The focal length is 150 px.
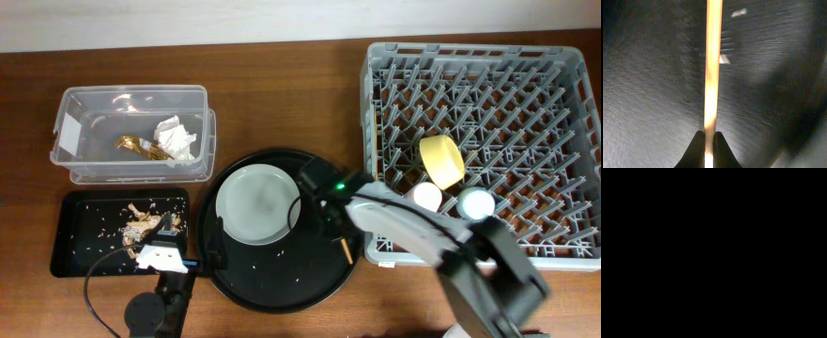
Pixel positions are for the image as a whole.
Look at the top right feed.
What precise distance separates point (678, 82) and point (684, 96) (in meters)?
0.010

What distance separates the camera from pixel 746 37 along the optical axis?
0.298 feet

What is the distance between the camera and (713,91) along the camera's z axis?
0.089 m

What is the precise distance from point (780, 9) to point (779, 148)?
100 millimetres

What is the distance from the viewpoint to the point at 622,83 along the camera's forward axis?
9.6 cm

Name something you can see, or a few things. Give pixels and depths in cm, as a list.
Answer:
- thin brown wooden chopstick (713, 70): 8.5 cm

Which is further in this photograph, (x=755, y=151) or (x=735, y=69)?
(x=755, y=151)

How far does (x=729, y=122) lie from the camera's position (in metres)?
0.112

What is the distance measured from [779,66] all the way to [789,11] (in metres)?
0.032

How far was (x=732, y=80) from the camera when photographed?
10.0 centimetres

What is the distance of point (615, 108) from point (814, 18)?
13.9 cm

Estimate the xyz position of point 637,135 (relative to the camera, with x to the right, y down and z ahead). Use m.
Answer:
(-0.058, 0.039, 0.111)

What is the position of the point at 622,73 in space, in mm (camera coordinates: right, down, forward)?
(-59, -7, 94)

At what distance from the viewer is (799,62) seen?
9.7 centimetres

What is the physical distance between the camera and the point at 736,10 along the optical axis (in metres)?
0.085

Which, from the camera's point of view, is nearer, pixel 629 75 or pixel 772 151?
pixel 629 75

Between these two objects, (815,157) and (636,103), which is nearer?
(636,103)

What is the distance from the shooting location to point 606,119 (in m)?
0.105
